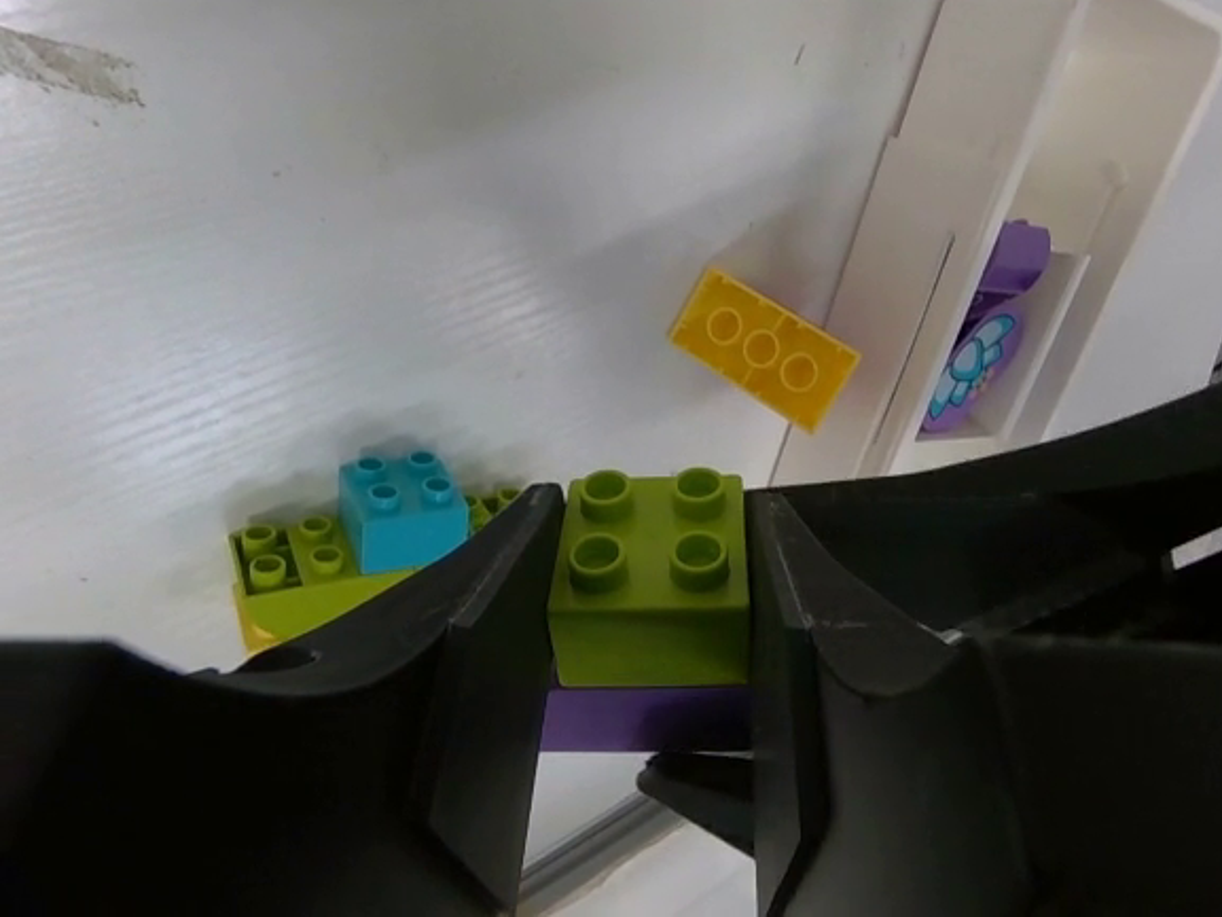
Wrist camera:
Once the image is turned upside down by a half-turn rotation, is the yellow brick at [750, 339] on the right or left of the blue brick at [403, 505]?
left
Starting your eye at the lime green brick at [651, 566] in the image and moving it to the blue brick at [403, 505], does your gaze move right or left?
left
